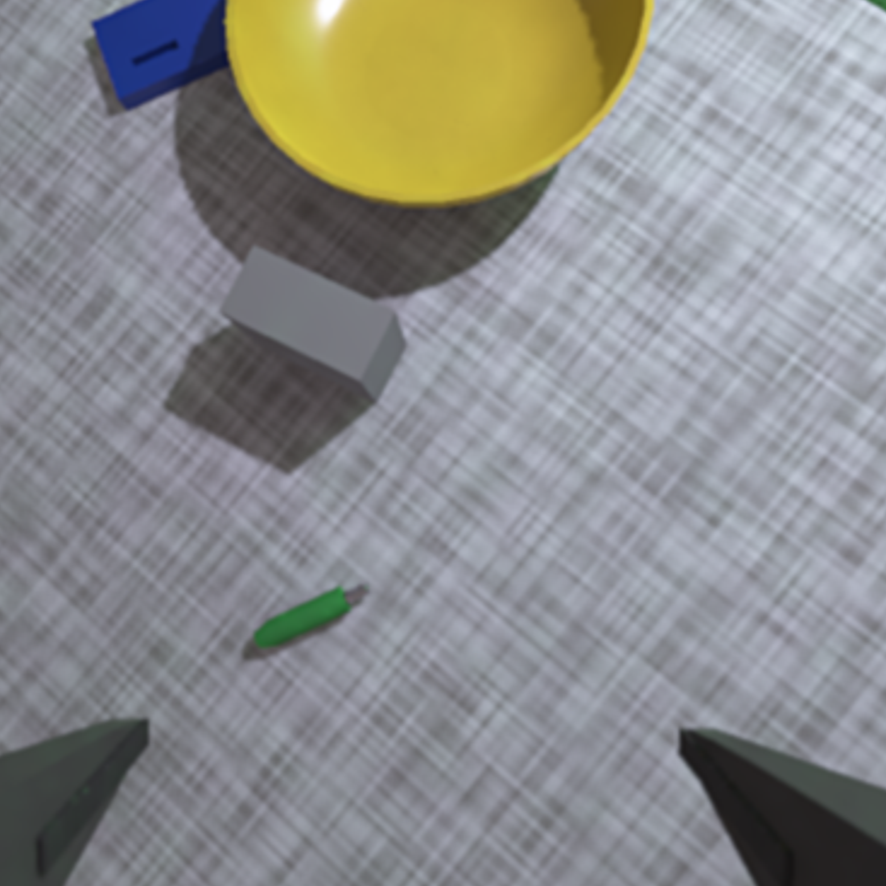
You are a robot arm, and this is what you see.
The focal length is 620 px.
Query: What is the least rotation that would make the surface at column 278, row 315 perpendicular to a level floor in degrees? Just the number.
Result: 90
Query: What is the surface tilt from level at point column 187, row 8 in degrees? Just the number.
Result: 0
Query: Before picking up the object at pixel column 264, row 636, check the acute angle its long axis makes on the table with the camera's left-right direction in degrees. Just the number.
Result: 26
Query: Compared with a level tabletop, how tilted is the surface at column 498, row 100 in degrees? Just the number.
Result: 1
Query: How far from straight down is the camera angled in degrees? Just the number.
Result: 7
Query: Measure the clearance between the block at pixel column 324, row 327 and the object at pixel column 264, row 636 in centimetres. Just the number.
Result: 7.6
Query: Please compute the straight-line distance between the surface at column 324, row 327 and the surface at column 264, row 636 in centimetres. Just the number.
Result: 12.7
